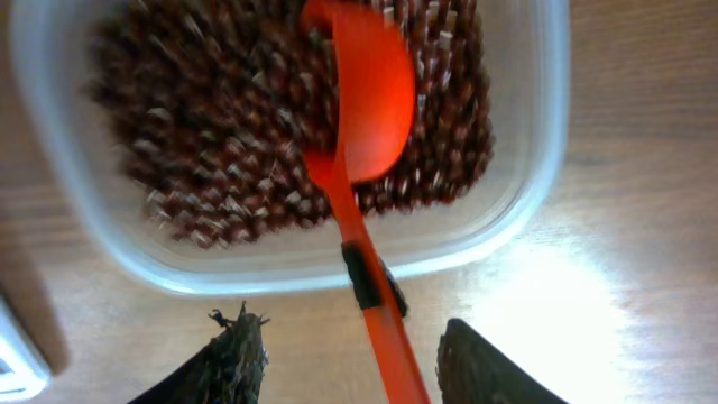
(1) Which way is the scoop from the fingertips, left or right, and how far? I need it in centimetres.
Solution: Right by 0.6 cm.
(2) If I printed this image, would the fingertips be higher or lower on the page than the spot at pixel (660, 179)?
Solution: Lower.
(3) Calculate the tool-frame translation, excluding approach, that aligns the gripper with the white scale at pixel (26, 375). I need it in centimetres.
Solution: Left by 20.9 cm / down by 12.4 cm.
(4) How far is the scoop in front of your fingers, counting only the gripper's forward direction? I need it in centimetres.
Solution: 5.8 cm.
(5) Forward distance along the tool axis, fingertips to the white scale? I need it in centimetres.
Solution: 8.9 cm.
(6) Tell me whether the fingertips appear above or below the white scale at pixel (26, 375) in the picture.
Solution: Above.
